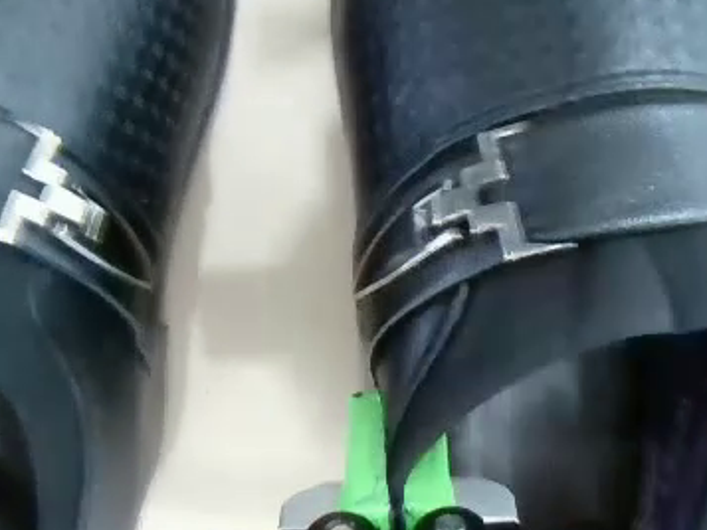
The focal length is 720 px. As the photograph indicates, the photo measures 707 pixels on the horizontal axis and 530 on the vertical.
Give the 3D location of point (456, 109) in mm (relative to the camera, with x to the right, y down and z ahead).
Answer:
(17, -27, 119)

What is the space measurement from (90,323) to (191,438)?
9.8 centimetres

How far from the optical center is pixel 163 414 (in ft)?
0.74

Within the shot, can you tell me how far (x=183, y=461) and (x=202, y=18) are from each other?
5.67 inches

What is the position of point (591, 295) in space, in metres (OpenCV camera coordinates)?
(0.035, 0.004, 0.101)

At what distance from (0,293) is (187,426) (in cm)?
11.4

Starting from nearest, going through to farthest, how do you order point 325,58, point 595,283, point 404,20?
point 595,283 → point 404,20 → point 325,58

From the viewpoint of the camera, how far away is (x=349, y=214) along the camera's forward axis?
0.20 metres

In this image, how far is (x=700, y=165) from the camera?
10.3 cm

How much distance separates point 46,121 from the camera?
0.13 metres

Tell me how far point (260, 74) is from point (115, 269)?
0.07 m

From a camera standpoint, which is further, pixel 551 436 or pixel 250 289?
pixel 250 289

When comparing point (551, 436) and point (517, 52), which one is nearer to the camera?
point (517, 52)

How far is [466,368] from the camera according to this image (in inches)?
4.24

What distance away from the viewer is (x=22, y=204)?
4.88 inches

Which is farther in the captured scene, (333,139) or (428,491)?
(333,139)

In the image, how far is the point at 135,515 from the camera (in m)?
0.19

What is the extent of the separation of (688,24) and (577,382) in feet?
0.25

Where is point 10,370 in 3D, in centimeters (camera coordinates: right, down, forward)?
(-6.7, 2.0, 12.8)

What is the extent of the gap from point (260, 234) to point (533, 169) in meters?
0.11

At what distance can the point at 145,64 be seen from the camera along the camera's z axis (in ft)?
0.48

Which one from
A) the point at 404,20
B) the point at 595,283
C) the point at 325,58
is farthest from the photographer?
the point at 325,58

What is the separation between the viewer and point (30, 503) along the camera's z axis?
196mm
